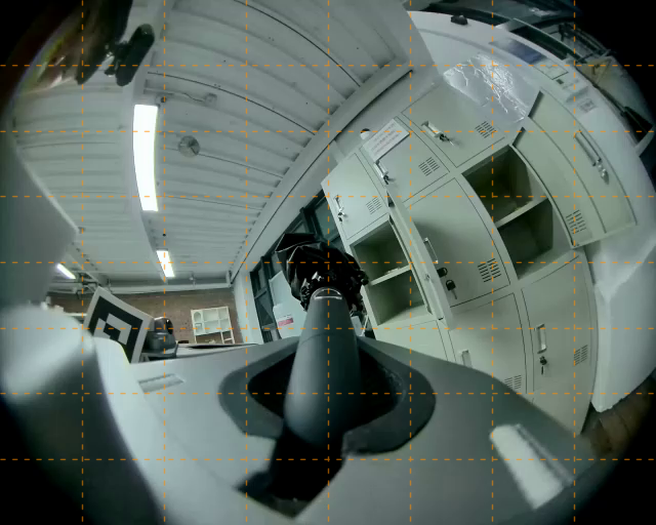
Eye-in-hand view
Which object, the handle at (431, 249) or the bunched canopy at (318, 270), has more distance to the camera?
the handle
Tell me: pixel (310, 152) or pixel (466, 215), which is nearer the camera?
pixel (466, 215)
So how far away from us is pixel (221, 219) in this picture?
2.19 metres
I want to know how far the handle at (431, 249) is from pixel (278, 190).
2.12 metres
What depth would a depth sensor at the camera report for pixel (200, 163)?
1.22 metres
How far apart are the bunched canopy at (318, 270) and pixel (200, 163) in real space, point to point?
2.05 metres
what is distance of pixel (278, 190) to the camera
2.04 metres
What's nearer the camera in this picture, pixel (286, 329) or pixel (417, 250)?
pixel (417, 250)
